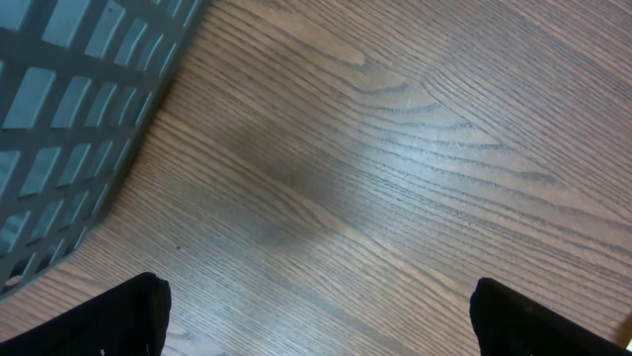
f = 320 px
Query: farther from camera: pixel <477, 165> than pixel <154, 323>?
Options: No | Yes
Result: Yes
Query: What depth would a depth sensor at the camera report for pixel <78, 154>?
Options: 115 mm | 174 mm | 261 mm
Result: 174 mm
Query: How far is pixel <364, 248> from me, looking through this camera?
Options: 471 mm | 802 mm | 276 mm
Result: 276 mm
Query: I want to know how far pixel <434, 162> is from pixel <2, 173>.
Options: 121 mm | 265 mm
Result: 265 mm
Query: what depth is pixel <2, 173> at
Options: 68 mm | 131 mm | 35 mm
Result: 131 mm
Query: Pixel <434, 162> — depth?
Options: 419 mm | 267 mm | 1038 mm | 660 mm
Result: 267 mm
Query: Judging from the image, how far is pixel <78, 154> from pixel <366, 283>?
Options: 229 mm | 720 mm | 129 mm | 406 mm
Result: 229 mm
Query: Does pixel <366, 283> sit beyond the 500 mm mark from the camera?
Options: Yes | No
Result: No
